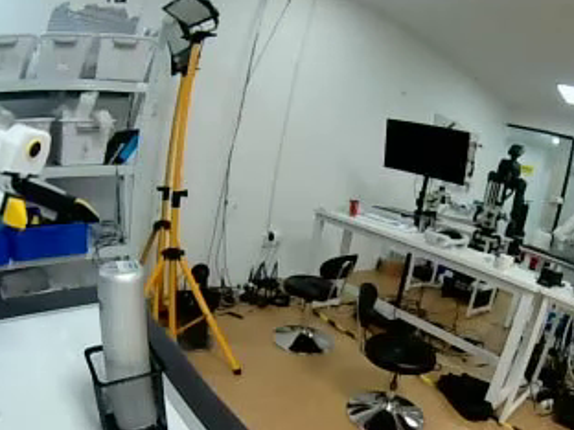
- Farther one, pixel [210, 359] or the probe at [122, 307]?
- Pixel [210, 359].
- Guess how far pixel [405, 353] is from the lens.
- Approx. 1.49 m.
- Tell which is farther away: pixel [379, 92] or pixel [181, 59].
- Pixel [379, 92].
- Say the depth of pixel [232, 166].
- Approx. 2.83 m.
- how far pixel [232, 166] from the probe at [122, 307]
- Approx. 2.54 m.
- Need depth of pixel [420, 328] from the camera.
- Approx. 2.53 m.
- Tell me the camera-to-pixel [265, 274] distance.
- Approx. 3.13 m.
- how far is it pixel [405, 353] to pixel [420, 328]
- Approx. 1.16 m.
